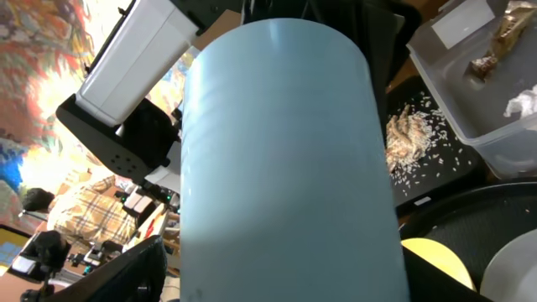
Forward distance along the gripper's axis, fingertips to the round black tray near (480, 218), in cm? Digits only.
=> 21.5
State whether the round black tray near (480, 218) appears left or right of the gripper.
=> right
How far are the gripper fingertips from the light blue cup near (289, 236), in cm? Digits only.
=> 3.8
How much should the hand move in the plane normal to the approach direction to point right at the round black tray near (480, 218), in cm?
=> 28.0 to the right, 15.7 down
